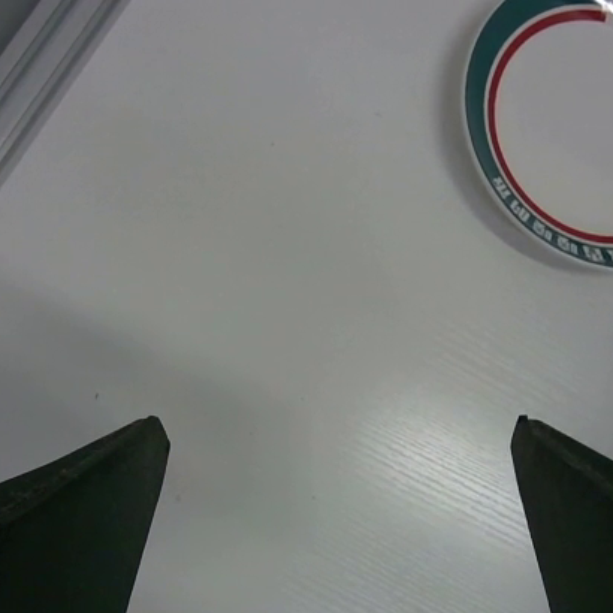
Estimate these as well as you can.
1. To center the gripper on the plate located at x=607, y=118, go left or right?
right
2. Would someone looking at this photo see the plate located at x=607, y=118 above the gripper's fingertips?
yes
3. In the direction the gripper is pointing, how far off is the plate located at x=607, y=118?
roughly 286 mm
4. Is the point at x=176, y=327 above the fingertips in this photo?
yes
